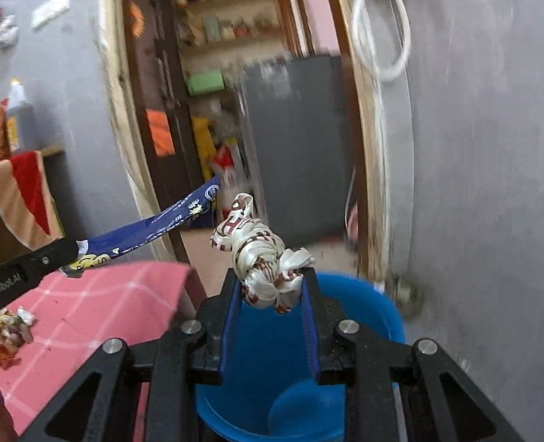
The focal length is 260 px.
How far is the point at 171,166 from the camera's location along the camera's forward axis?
4.821 feet

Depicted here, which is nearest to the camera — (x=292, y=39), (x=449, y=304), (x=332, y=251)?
(x=449, y=304)

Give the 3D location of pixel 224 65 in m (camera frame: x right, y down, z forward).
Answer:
(-0.355, -1.159, 1.689)

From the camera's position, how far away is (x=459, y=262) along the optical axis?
0.561m

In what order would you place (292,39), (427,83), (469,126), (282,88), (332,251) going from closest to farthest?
(469,126) < (427,83) < (282,88) < (332,251) < (292,39)

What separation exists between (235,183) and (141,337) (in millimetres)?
1453

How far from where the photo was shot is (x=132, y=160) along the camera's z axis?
2.175 feet

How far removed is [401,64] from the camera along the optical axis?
1.715ft

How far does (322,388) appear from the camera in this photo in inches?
17.43

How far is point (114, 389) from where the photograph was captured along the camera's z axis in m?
0.048

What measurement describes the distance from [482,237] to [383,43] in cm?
57.9

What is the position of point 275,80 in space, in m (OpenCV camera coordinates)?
(0.015, -0.557, 0.935)

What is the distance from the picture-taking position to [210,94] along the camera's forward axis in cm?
159.0

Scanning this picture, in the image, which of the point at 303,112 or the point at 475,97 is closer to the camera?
the point at 475,97

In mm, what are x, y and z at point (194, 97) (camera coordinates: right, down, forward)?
(-518, -827, 1567)

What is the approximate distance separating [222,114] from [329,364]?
166.6 cm

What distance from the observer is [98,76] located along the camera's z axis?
541mm

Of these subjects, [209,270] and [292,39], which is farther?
[292,39]

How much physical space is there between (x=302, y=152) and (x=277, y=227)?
354 mm

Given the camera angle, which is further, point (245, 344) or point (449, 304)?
point (449, 304)

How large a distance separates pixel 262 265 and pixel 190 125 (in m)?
1.486

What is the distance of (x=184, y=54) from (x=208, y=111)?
0.608 m

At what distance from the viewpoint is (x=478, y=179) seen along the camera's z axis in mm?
448
